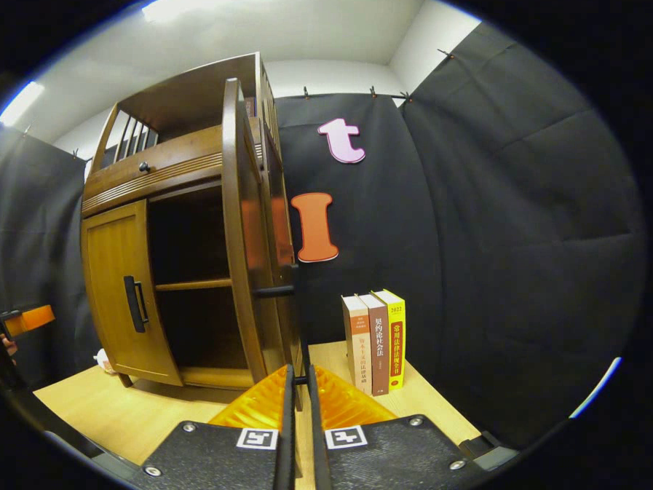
the point at (381, 392) depth value ... 455 millimetres
farther object (the point at (322, 357) | the point at (367, 199)) ... the point at (367, 199)
Distance (the point at (367, 199), the point at (190, 130)) ... 877 millimetres
the point at (454, 188)–the point at (322, 357) distance ... 928 millimetres
